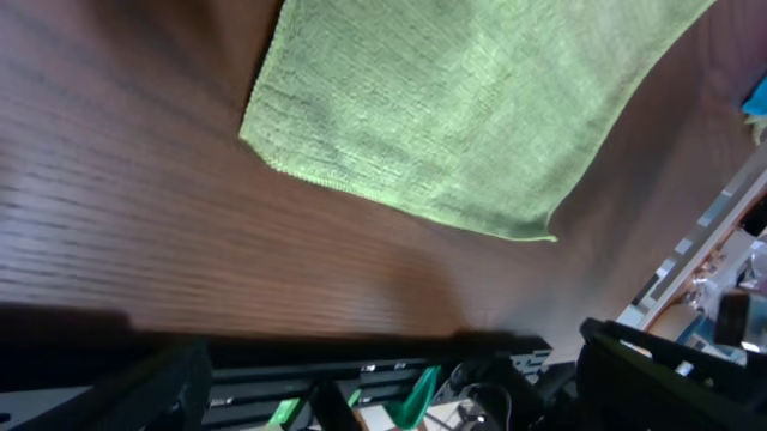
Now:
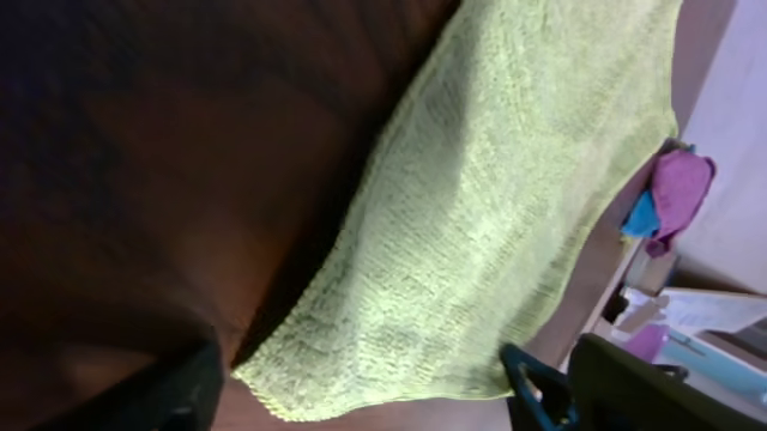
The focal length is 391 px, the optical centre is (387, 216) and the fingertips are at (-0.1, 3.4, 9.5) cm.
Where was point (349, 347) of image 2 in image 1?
[312, 124]
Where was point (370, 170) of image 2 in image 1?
out of view
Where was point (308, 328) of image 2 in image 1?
[267, 93]
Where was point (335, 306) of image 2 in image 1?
[287, 82]
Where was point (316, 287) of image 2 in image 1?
[269, 66]
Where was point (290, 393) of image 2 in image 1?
[271, 144]
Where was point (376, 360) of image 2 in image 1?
[360, 159]
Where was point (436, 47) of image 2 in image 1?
out of view
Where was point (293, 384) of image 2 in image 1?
[270, 137]
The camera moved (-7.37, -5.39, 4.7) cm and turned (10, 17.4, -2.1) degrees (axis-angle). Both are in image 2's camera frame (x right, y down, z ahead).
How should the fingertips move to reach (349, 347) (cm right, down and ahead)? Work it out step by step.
Same point in image 1: (312, 124)
Lens distortion: small
With the camera's turn undone = (312, 124) rotated by (-10, -17.4, 2.1) degrees = (183, 183)
Parallax in x = 183 - 349 = -166 px
Pixels from centre = 183 - 387 = -204 px
Depth = (focal length * move right - pixels from centre * move ahead) / parallax = (391 * (-7.37) - (-204) * 4.7) / (-166) = (-2881.67 - (-958.8)) / (-166) = -1922.87 / (-166) = 11.6 cm
Right of the camera = (x - centre x) * depth / focal length = (349 - 387) * 11.6 / 391 = -1.1 cm
Down from the camera = (y - centre y) * depth / focal length = (347 - 216) * 11.6 / 391 = 3.9 cm
Offset = (right, down, depth) - fingertips = (-1.1, 3.9, 11.6) - (-0.1, 3.4, 9.5) = (-1.0, 0.5, 2.1) cm
Between the fingers? no
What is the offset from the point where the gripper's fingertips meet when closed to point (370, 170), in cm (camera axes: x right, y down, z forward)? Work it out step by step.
Same point in image 1: out of view, so can't triangulate
Estimated depth ≈ 9.9 cm
Right of the camera = (x - centre x) * depth / focal length = (370 - 387) * 9.9 / 391 = -0.4 cm
Down from the camera = (y - centre y) * depth / focal length = (170 - 216) * 9.9 / 391 = -1.2 cm
Offset = (right, down, depth) - fingertips = (-0.4, -1.2, 9.9) - (-0.1, 3.4, 9.5) = (-0.3, -4.6, 0.4) cm
Between the fingers? no
